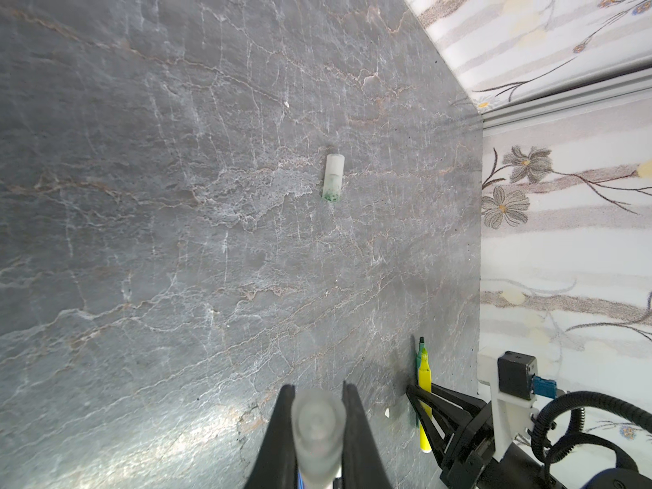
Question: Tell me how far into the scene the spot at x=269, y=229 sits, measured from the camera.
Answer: Around 19.4 cm.

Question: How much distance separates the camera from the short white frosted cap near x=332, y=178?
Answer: 23.1 cm or so.

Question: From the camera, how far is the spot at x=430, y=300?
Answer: That's 41.7 cm.

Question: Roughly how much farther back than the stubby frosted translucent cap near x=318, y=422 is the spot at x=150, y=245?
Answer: The spot at x=150, y=245 is 6.4 cm farther back.

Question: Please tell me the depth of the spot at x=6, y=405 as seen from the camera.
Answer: About 10.3 cm from the camera.

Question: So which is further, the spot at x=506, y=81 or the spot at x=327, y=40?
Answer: It's the spot at x=506, y=81.

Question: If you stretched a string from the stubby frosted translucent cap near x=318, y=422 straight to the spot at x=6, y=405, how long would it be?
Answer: 12.5 cm or so.

